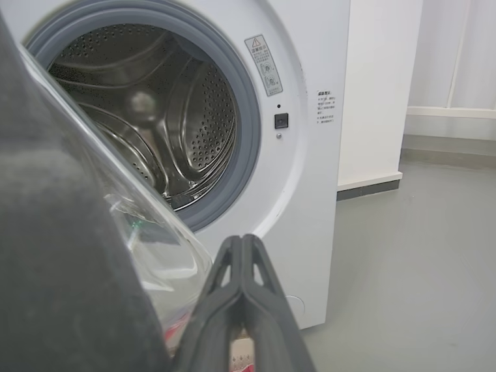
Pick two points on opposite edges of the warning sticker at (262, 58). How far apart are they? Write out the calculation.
True size ≈ 8.2 cm
Endpoints: (253, 36), (276, 93)
Size in the image = √((276 - 253)² + (93 - 36)²) = 61 px
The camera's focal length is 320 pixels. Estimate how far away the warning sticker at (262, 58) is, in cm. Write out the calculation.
Depth = focal length · true size / size in the image = 320 · 8.2 / 61 = 43.0 cm
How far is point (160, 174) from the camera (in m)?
0.858
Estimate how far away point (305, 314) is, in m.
0.691
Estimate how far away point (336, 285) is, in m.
0.870
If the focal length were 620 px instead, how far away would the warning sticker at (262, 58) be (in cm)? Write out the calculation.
Depth = focal length · true size / size in the image = 620 · 8.2 / 61 = 83.3 cm
